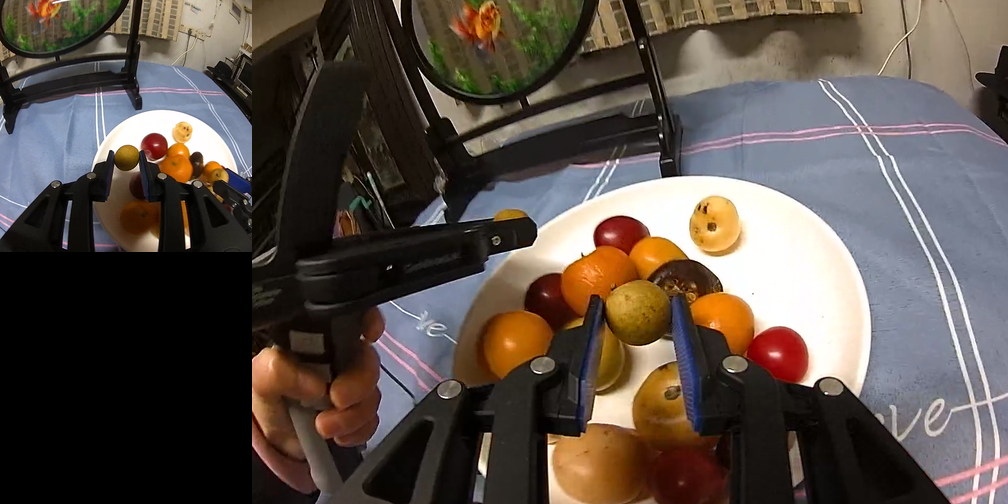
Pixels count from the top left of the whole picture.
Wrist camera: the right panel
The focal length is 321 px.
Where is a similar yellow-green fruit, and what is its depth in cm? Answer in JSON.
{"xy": [638, 311], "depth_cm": 11.3}
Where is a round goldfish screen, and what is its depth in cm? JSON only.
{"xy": [501, 3], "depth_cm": 29.2}
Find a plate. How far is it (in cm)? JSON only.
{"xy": [806, 258], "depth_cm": 18.0}
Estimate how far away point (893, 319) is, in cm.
13.5
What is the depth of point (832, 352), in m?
0.129
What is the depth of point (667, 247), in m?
0.196
